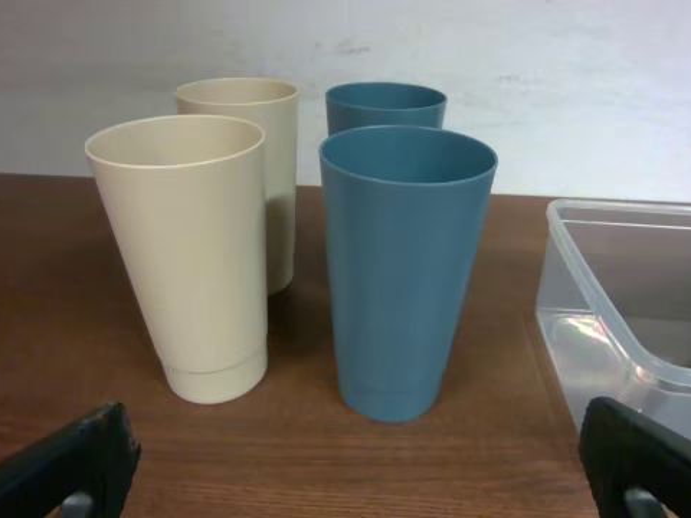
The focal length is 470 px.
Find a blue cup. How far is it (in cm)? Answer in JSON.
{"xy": [385, 239], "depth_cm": 21.8}
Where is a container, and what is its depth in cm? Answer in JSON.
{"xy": [638, 253], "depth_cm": 36.4}
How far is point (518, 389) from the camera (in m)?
0.33
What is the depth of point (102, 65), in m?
0.56
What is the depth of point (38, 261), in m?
0.45
